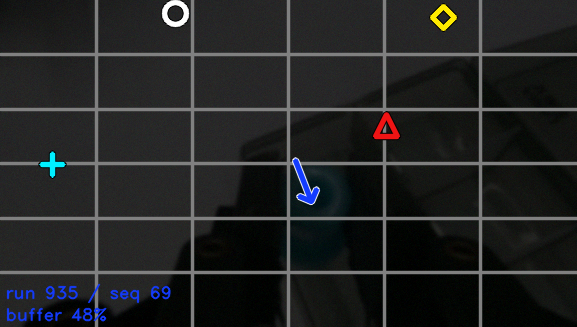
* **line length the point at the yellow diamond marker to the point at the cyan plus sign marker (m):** 0.288
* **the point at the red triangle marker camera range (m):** 0.239
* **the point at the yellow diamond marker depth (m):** 0.283
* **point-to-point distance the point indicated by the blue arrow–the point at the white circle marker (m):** 0.269
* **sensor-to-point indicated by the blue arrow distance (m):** 0.099
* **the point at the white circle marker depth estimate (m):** 0.314
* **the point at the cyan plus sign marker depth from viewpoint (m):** 0.259
